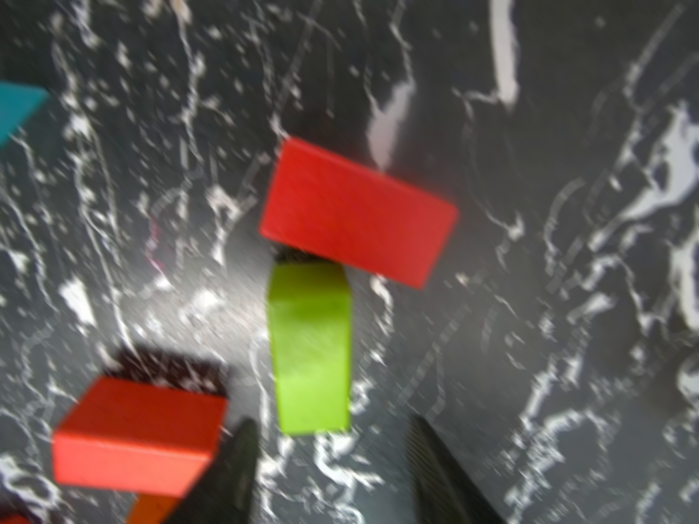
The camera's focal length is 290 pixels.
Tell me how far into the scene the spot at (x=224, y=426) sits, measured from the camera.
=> 6.1 inches
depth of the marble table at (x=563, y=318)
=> 6.1 inches
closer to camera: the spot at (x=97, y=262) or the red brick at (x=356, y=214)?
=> The red brick at (x=356, y=214)
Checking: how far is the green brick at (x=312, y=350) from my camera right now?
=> 4.2 inches
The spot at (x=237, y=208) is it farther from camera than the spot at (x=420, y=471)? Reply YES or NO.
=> YES
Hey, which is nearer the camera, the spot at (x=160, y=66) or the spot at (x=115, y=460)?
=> The spot at (x=160, y=66)
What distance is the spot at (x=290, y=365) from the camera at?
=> 4.2 inches
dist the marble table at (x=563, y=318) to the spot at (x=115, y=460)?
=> 8.4 inches
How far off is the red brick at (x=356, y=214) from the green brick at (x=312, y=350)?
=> 1.9 inches
